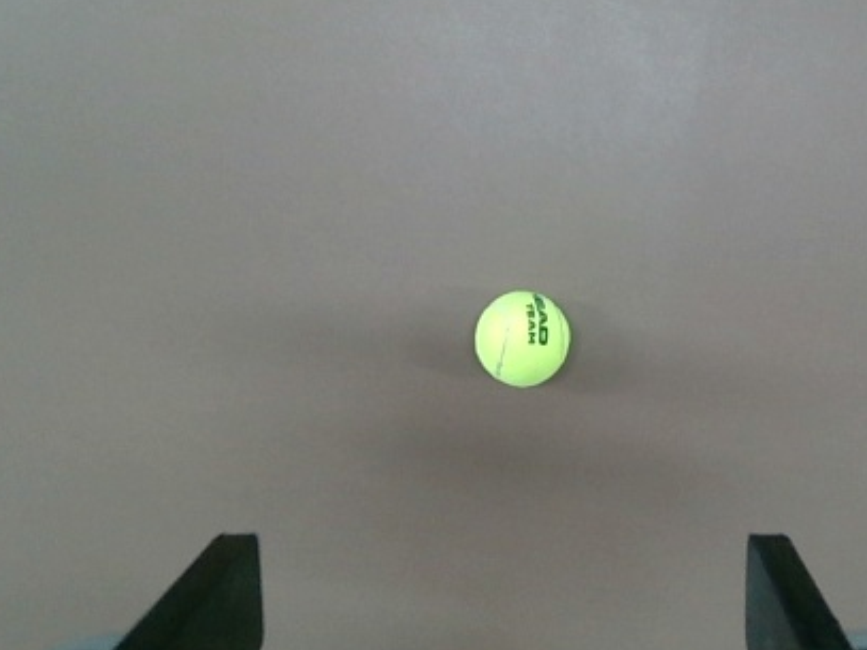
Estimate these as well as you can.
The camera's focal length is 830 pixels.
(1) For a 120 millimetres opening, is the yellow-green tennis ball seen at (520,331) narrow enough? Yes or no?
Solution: yes
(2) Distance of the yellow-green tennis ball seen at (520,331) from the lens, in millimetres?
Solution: 554 millimetres
